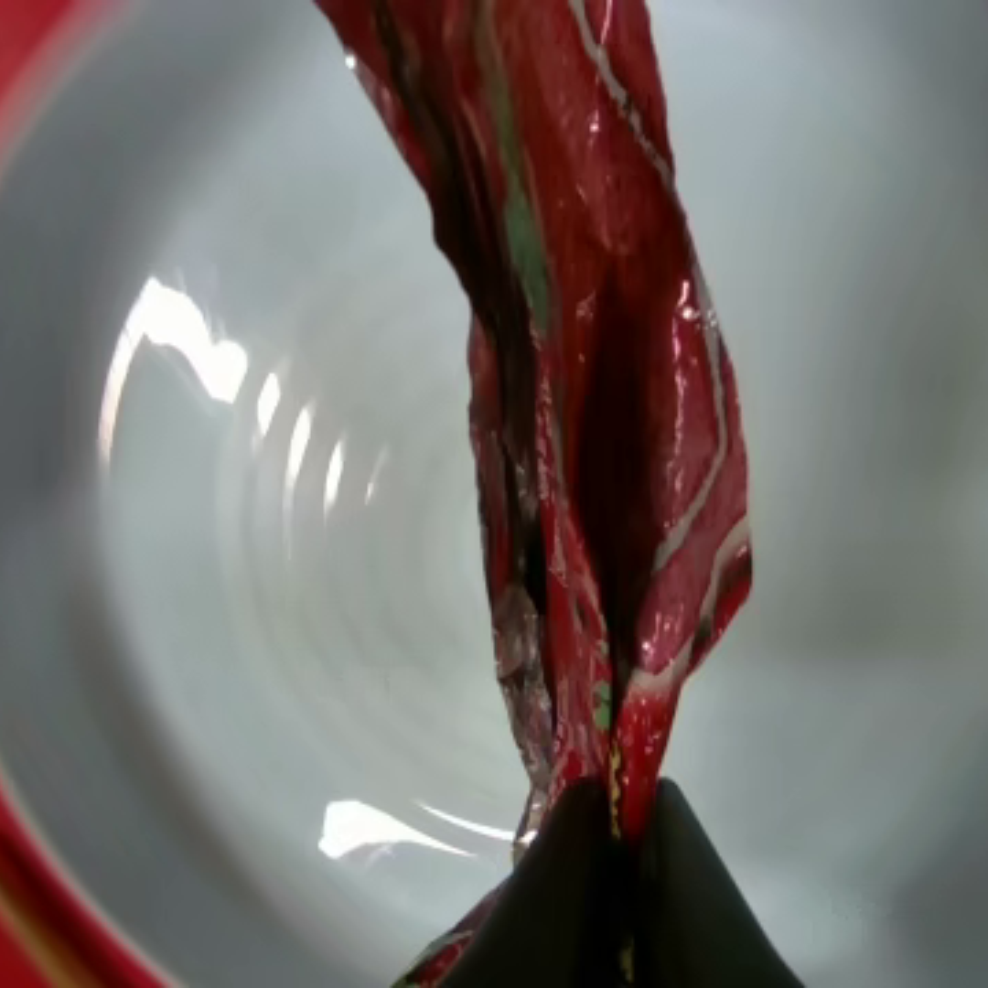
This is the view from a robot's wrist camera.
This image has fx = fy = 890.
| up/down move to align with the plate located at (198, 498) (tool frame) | up 1.1cm |
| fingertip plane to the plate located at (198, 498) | 5.7cm |
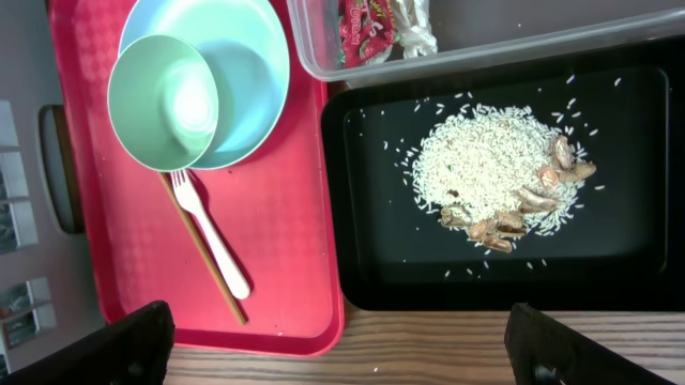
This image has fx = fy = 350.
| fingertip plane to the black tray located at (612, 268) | 15.8cm |
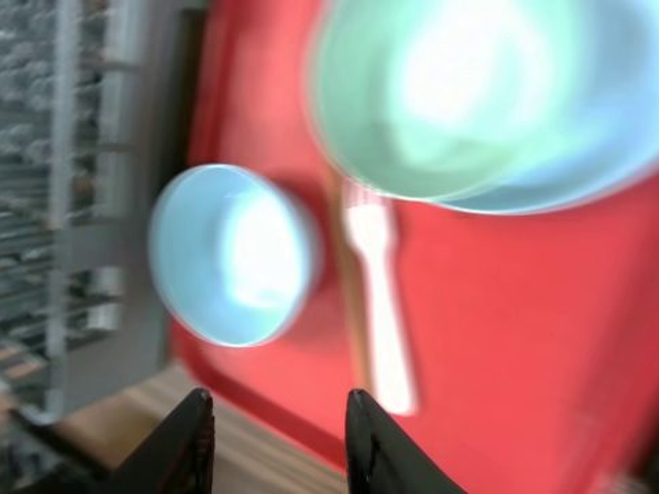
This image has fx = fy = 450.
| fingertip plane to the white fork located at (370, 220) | 18.1cm |
